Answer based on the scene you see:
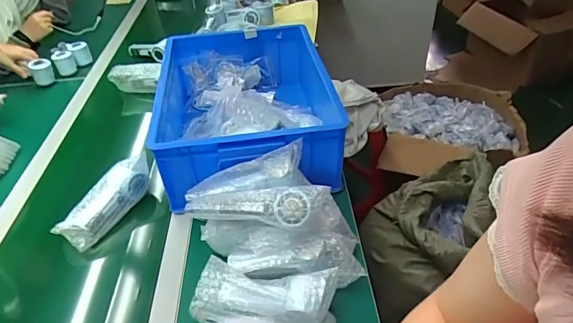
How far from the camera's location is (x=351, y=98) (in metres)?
1.24

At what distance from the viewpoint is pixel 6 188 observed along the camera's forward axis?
3.034 ft

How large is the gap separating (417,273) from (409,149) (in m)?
0.55

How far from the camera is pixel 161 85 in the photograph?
2.685ft

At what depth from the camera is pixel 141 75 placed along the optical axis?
111.5 centimetres

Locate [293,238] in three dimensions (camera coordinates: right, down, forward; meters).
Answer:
(0.011, 0.118, 0.647)

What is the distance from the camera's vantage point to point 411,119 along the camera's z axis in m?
1.59

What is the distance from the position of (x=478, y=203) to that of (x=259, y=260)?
2.276 ft

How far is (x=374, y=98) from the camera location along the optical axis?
1.27 meters

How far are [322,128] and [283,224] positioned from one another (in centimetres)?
18.3

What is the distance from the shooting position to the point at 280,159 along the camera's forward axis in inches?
27.39

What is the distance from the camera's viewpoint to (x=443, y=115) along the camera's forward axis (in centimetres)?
160.2

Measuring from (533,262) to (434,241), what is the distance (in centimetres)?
74.9

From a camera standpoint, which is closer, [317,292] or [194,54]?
[317,292]

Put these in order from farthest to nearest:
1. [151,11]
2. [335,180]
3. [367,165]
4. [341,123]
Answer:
[151,11], [367,165], [335,180], [341,123]

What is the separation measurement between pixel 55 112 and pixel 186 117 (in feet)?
1.67

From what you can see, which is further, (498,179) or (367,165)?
(367,165)

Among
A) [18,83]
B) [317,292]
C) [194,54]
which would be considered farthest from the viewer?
[18,83]

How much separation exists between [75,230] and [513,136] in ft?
4.83

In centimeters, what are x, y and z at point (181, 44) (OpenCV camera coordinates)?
(-25.6, -28.7, 103.2)

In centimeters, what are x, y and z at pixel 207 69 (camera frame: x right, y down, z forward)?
(-20.1, -23.5, 107.6)

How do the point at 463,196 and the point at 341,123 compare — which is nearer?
the point at 341,123

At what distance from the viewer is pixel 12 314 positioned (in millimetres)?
892
